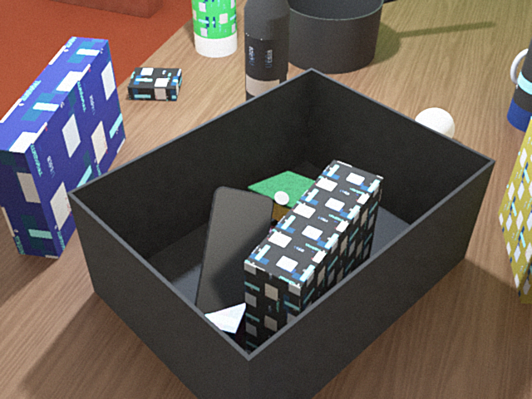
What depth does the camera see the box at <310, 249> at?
62.5 cm.

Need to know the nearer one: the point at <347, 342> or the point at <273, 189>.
The point at <347, 342>.

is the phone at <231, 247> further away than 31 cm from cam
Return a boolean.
True

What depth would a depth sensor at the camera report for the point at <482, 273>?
82.3 cm.

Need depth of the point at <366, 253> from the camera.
77.9 cm.

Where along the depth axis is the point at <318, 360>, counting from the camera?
64.2 cm.

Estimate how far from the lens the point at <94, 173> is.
92.8 cm.

